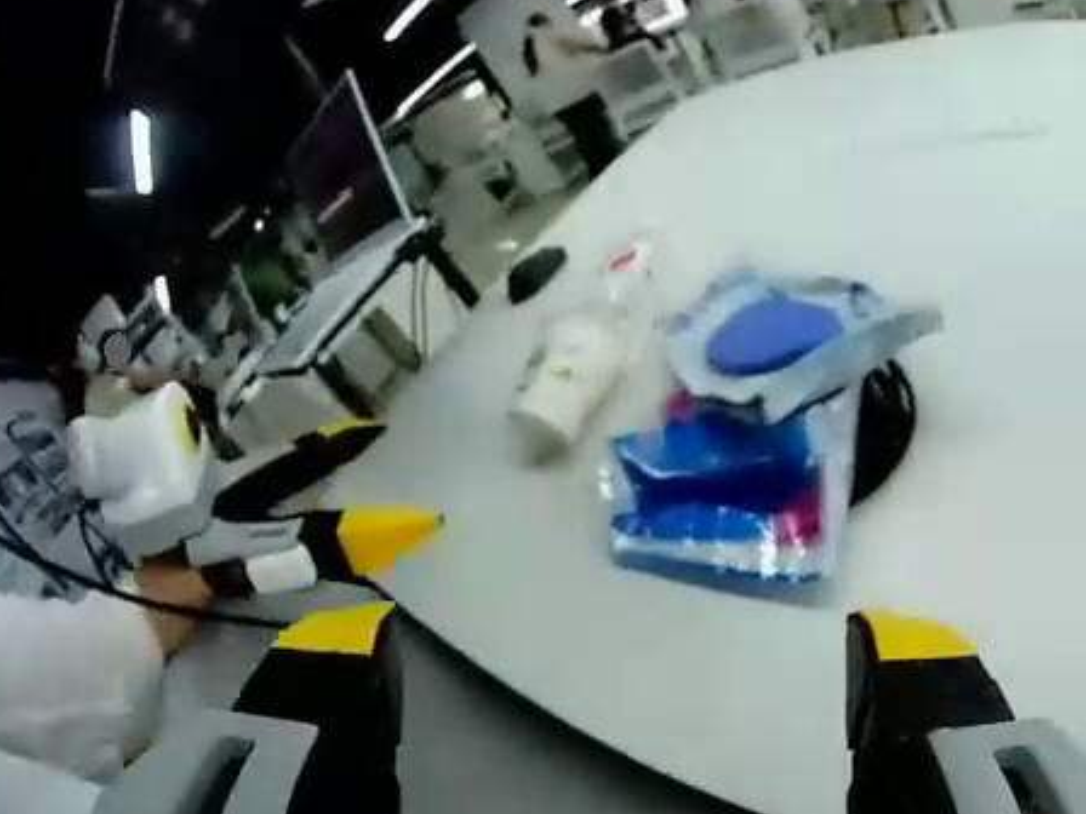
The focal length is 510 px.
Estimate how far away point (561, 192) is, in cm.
396.0
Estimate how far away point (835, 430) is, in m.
0.202
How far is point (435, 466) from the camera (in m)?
0.449
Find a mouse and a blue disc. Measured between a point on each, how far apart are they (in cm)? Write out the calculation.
Mouse: at (532, 274), depth ≈ 62.5 cm
Blue disc: at (774, 330), depth ≈ 28.7 cm
Difference in the image plane ≈ 21.9 cm
Depth difference = 62.5 - 28.7 = 33.8 cm
Distance = √(difference in the image plane² + depth difference²) = √(21.9² + 33.8²) = 40.3 cm
